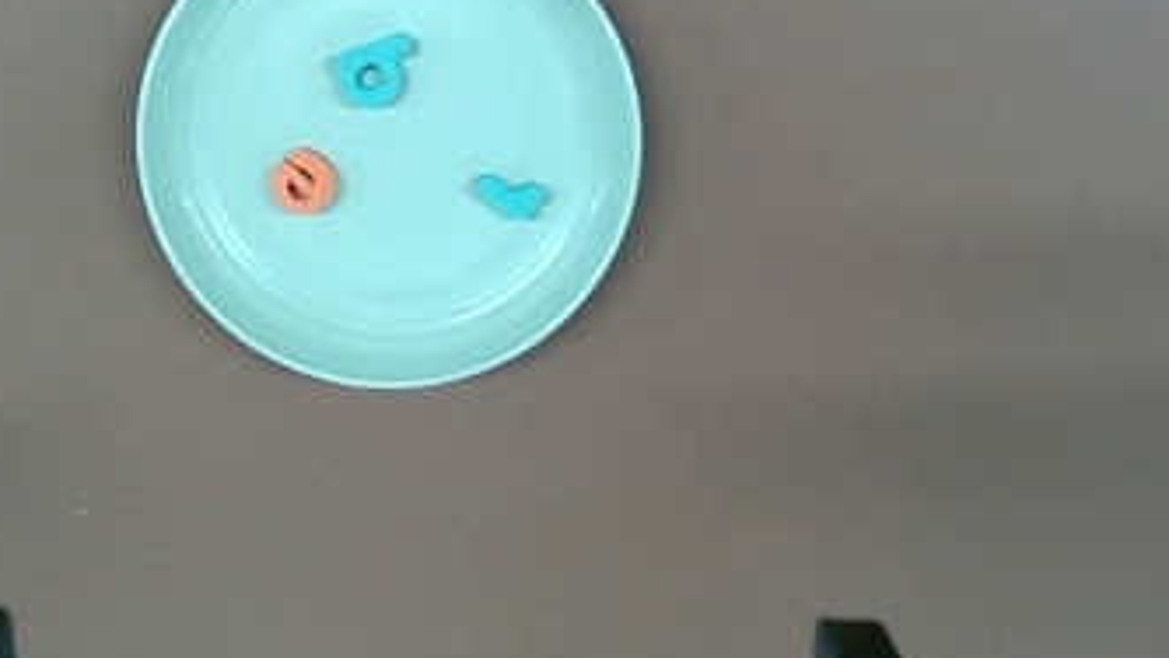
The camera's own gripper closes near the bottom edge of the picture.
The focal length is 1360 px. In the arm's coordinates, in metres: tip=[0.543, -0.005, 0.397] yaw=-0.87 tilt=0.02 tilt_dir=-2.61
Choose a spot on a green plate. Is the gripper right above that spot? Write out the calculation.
Green plate: pixel (229, 29)
Going straight down, the gripper lands at: (484, 168)
Offset right in the picture ≈ -0.101 m
Offset up in the picture ≈ 0.059 m
Picture right, in the arm's axes = (cos(yaw), sin(yaw)) = (cos(-0.87), sin(-0.87)) = (0.645, -0.764)
Picture up, in the arm's axes = (-sin(yaw), cos(yaw)) = (0.764, 0.645)
Move = offset right * picture right + offset up * picture up = -0.101 * (0.645, -0.764) + 0.059 * (0.764, 0.645) = (-0.020, 0.115) m
Goal = tip + move = (0.543, -0.005) + (-0.020, 0.115) = (0.523, 0.110) m
Length of the move = sqrt((-0.020)^2 + 0.115^2) = 0.117 m
Lined up (within 0.02 m)? 0.117 >= 0.02, so no
